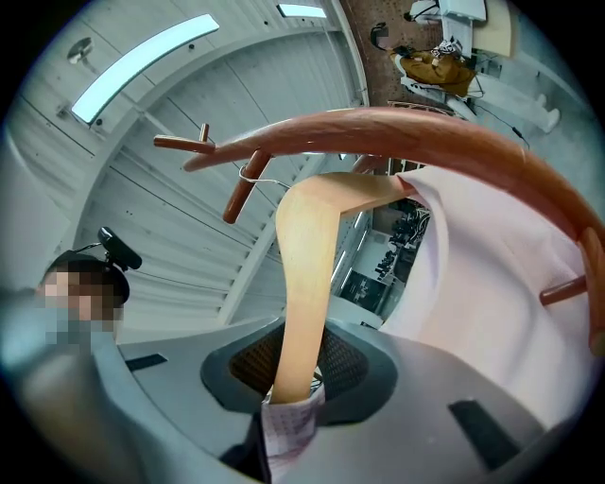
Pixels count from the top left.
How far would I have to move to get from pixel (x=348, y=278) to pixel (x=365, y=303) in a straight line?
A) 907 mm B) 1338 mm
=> B
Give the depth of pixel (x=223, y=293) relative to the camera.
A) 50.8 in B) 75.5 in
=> B
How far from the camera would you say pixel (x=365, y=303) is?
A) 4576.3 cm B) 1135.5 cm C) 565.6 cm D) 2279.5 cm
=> C
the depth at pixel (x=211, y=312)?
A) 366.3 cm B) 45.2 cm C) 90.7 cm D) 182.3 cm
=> D
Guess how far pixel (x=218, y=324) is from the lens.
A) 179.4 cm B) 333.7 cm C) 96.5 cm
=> A
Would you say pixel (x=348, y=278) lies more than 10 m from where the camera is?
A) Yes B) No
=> B
